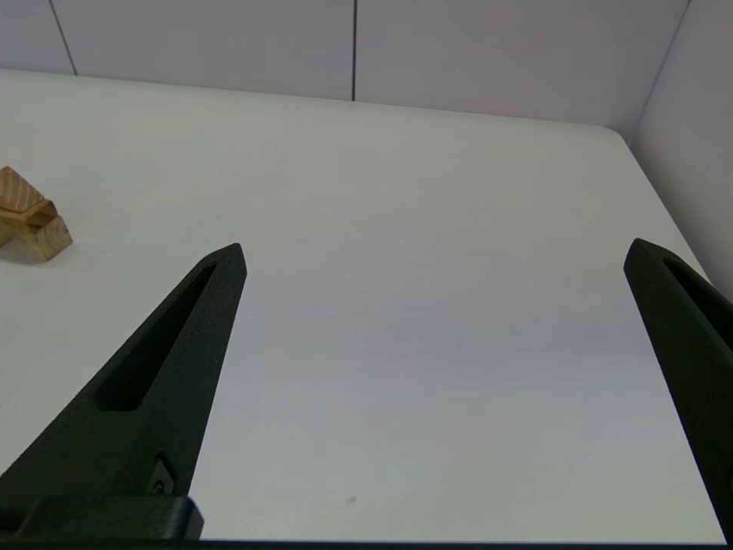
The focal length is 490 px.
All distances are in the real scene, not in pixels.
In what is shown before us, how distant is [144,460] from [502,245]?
1.313 ft

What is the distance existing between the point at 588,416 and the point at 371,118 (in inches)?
18.02

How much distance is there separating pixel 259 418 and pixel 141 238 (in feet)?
0.713

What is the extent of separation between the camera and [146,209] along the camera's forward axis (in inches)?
18.23

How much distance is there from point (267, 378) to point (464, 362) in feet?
0.436

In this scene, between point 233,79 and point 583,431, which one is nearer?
point 583,431

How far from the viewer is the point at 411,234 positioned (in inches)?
17.65

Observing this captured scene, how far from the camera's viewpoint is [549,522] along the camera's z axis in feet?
0.840

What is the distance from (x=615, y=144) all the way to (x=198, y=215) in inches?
19.76

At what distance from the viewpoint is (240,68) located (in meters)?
0.659

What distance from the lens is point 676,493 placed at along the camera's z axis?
0.269m

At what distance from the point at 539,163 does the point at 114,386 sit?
553 mm

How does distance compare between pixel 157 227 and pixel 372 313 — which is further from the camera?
pixel 157 227

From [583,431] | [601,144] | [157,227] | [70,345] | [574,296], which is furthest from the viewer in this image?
[601,144]

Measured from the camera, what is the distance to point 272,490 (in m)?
0.267

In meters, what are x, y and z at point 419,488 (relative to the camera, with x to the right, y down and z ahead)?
(0.030, 0.118, 0.269)

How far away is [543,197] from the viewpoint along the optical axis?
50.5 cm

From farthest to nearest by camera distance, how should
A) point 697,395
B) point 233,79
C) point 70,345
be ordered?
point 233,79
point 70,345
point 697,395

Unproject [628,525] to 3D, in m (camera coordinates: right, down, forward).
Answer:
(0.141, 0.134, 0.255)

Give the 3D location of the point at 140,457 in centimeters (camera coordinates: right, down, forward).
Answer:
(-3.3, 2.7, 7.3)

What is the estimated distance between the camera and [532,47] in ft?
1.958

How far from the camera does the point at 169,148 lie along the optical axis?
1.814 feet

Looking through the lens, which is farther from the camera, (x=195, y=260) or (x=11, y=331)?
(x=195, y=260)
